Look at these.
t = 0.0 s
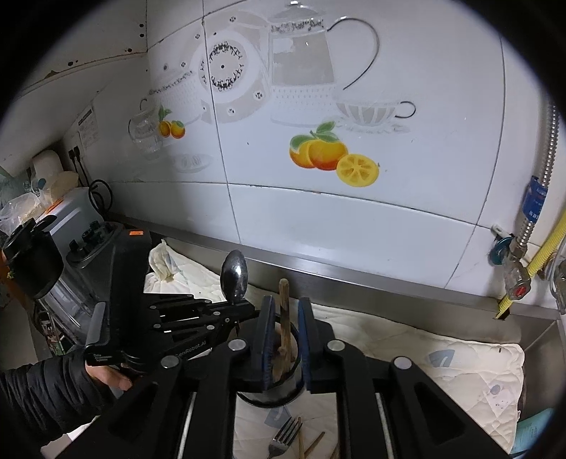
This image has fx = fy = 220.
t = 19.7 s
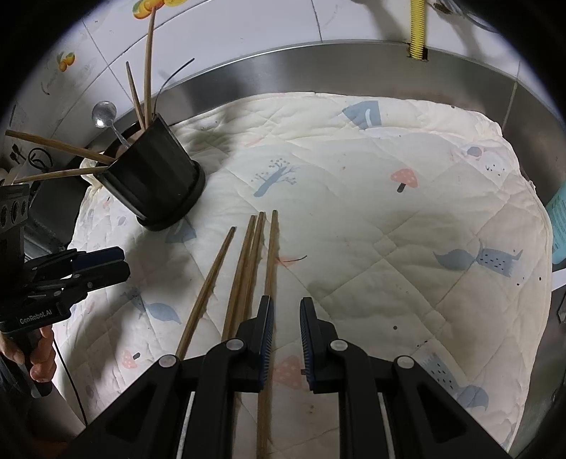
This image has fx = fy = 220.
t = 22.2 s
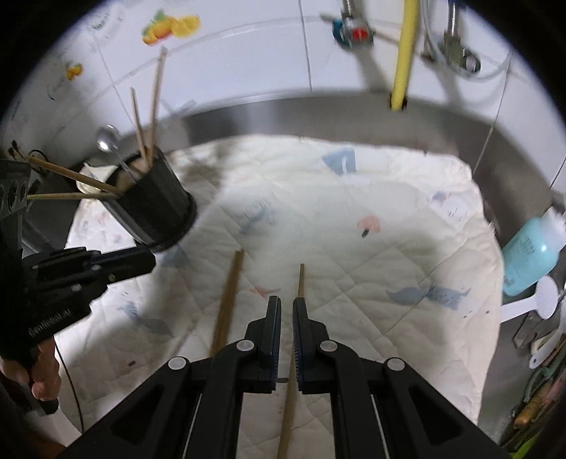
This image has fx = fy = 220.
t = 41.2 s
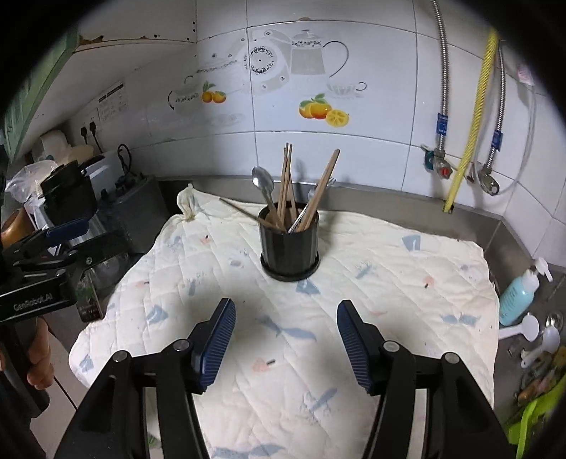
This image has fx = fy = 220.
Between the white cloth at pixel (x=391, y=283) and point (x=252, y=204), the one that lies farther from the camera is point (x=252, y=204).
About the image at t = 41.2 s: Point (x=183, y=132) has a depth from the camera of 48.8 cm.
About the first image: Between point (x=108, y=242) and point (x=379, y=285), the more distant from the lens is point (x=108, y=242).
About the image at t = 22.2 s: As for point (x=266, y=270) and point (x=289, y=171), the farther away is point (x=289, y=171).
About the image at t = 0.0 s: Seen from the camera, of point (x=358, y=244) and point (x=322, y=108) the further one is point (x=358, y=244).
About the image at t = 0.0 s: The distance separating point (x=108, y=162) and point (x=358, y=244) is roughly 58.8 cm.
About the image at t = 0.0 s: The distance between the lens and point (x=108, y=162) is 40.3 cm.
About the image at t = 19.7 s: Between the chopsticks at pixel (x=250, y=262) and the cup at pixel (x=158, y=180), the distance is 13.6 cm.
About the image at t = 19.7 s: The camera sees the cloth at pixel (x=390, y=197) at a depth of 18.6 cm.
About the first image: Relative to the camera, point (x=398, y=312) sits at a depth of 26.6 cm.
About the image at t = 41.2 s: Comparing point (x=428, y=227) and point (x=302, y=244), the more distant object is point (x=428, y=227).
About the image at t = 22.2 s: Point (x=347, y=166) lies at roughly 28.3 cm from the camera.
